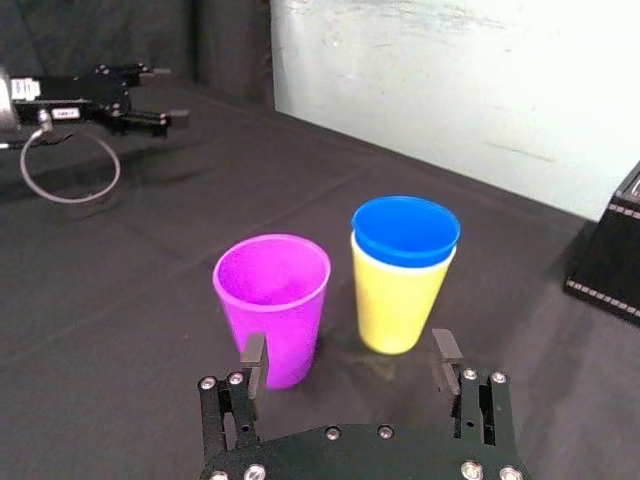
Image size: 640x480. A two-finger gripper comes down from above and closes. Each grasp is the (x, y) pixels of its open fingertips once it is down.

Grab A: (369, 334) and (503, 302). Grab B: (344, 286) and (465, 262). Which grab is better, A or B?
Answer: B

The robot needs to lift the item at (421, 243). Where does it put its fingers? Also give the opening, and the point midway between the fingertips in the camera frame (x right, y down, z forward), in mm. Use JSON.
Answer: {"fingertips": [[334, 249], [466, 273]], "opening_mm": 84, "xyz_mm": [48, 10, 252]}

